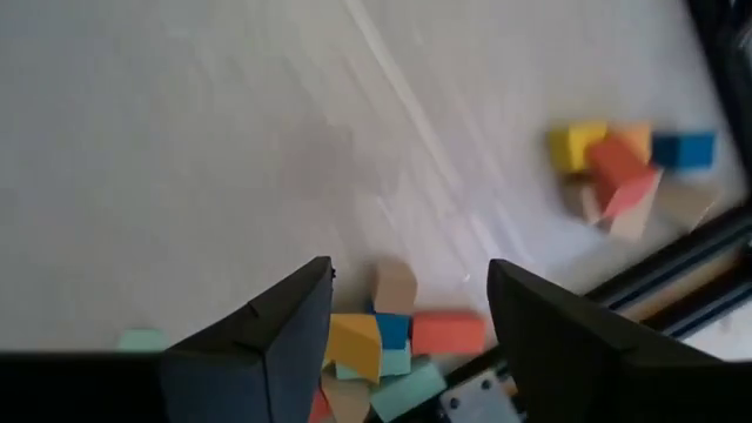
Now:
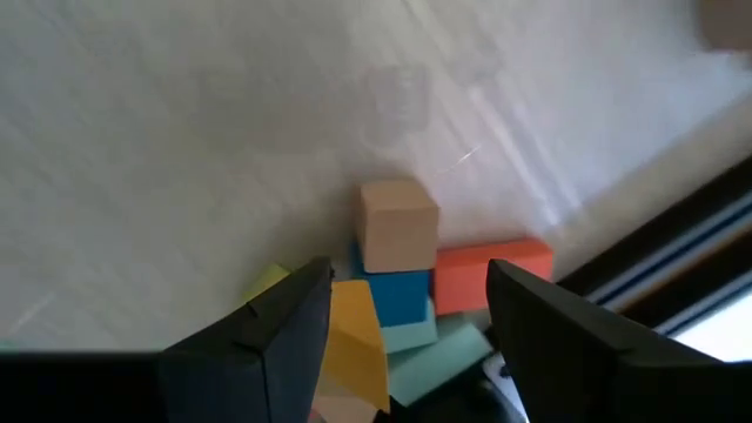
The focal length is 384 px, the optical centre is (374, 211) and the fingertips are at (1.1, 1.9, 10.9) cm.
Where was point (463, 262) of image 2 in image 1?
[431, 319]
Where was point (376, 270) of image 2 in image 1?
[380, 311]
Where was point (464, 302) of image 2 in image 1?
[430, 346]
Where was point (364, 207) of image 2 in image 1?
[378, 274]
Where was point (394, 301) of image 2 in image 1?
[387, 334]
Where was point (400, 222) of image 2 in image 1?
[396, 285]
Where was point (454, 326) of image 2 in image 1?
[421, 364]
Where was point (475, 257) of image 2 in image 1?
[438, 318]
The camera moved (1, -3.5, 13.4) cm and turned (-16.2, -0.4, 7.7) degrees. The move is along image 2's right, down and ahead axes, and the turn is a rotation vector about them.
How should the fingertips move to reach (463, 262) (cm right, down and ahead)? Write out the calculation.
Match in image 1: (431, 319)
Lens distortion: small
Corrected for the turn = (431, 319) rotated by (16.2, 0.4, -7.7) degrees = (438, 200)
Parallax in y = 200 - 262 = -62 px
Pixels from centre = 200 - 211 = -11 px
Depth = (focal length * move down - pixels from centre * move ahead) / parallax = (384 * (-3.5) - (-11) * 13.4) / (-62) = (-1344 - (-147.4)) / (-62) = -1196.6 / (-62) = 19.3 cm
Right of the camera = (x - centre x) * depth / focal length = (463 - 374) * 19.3 / 384 = 4.5 cm
Down from the camera = (y - centre y) * depth / focal length = (262 - 211) * 19.3 / 384 = 2.6 cm
From the fingertips = (right, down, depth) - fingertips = (4.5, 2.6, 19.3) - (1.1, 1.9, 10.9) = (3.4, 0.7, 8.4) cm
Would the fingertips close on that exact spot? no
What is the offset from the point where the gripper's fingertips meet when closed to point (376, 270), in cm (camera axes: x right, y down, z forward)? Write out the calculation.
Match in image 1: (380, 311)
Lens distortion: small
Corrected for the turn = (380, 311) rotated by (16.2, 0.4, -7.7) degrees = (388, 199)
Parallax in y = 199 - 270 = -71 px
Pixels from centre = 199 - 211 = -12 px
Depth = (focal length * move down - pixels from centre * move ahead) / parallax = (384 * (-3.5) - (-12) * 13.4) / (-71) = (-1344 - (-160.8)) / (-71) = -1183.2 / (-71) = 16.7 cm
Right of the camera = (x - centre x) * depth / focal length = (376 - 374) * 16.7 / 384 = 0.1 cm
Down from the camera = (y - centre y) * depth / focal length = (270 - 211) * 16.7 / 384 = 2.6 cm
From the fingertips = (right, down, depth) - fingertips = (0.1, 2.6, 16.7) - (1.1, 1.9, 10.9) = (-1.0, 0.7, 5.8) cm
Would the fingertips close on that exact spot? no
